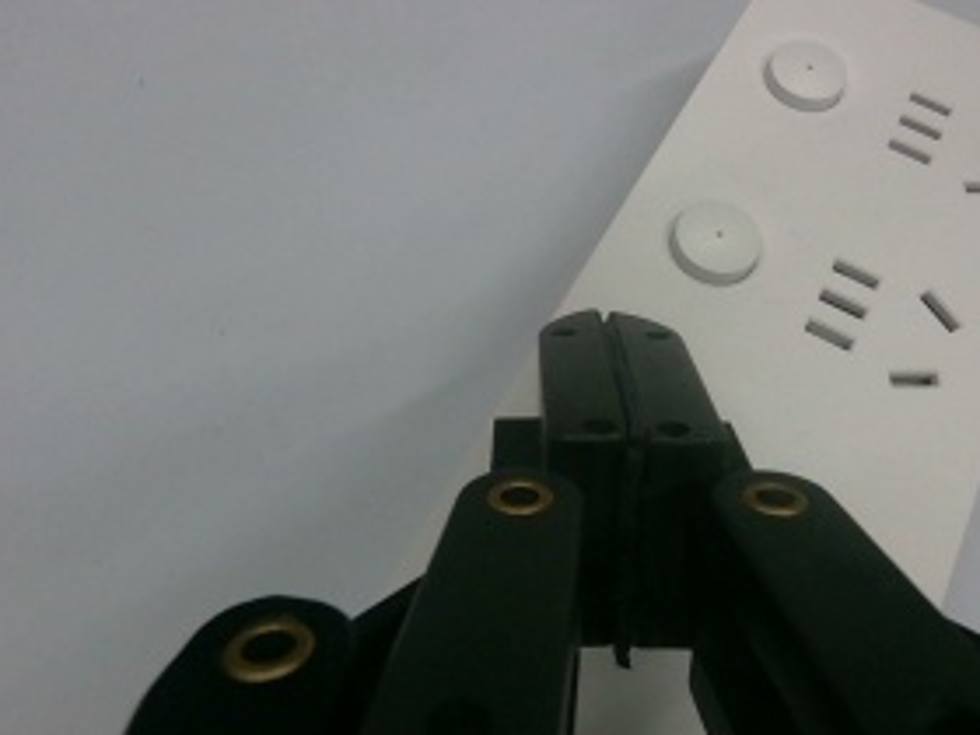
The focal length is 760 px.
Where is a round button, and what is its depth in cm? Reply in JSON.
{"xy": [803, 71], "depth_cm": 14.0}
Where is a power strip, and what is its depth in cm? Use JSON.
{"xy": [827, 239], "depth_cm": 12.8}
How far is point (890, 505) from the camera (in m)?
0.111
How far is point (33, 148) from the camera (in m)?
0.161
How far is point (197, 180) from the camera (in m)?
0.159
